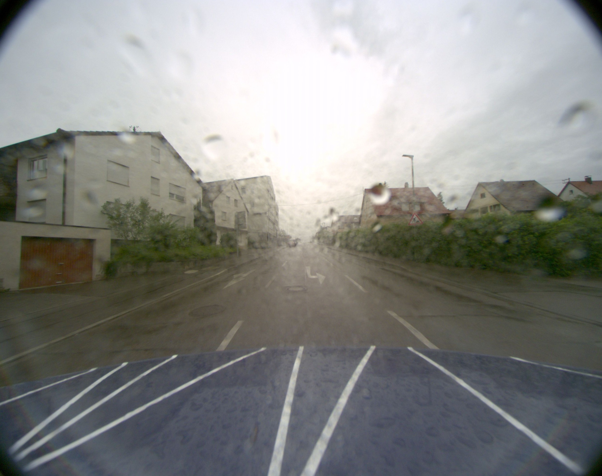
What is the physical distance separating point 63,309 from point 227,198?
30.2 metres

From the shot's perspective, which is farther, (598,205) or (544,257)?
(598,205)

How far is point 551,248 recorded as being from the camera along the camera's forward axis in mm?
8594

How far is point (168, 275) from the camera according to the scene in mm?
10504

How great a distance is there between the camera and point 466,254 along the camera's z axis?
974 cm

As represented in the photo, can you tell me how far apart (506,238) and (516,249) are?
664 mm

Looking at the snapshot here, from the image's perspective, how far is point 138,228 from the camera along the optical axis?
13.1 meters

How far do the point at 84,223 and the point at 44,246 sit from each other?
3776 mm

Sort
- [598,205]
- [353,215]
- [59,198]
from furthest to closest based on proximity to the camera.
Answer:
[353,215], [598,205], [59,198]

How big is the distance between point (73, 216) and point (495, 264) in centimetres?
2164

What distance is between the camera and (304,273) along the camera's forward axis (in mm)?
10236

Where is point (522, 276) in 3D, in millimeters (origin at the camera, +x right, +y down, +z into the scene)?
(9098, 1466, 8717)

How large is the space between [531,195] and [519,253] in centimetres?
3635

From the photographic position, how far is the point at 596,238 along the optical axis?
28.3 ft

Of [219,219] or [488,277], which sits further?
[219,219]

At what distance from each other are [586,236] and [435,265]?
5523mm

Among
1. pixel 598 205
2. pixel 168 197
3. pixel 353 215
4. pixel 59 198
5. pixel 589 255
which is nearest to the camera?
pixel 589 255

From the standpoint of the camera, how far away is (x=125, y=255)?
39.1 ft

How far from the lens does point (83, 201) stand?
1245 centimetres

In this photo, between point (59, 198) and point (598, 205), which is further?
point (598, 205)

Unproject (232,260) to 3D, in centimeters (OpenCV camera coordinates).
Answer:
(-588, 166, 1781)

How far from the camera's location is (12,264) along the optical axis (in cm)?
824

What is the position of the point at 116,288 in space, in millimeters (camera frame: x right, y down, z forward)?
(-6933, 1780, 7893)
